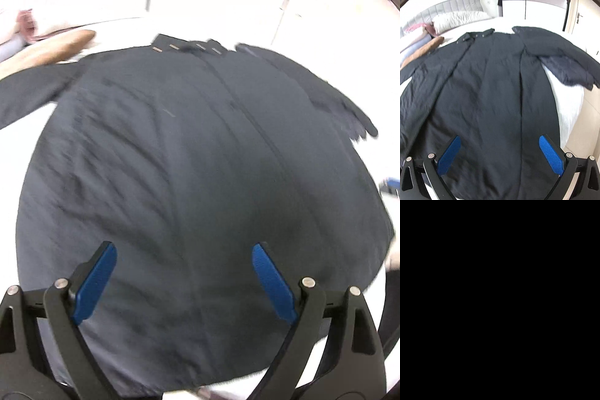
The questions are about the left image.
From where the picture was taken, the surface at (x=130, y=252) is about 163 mm away.
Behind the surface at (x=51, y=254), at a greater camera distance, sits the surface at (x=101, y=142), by 64 mm.
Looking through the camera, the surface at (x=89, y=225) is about 166 mm away.
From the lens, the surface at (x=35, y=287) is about 121 mm away.
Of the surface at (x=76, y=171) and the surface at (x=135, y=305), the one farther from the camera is the surface at (x=76, y=171).
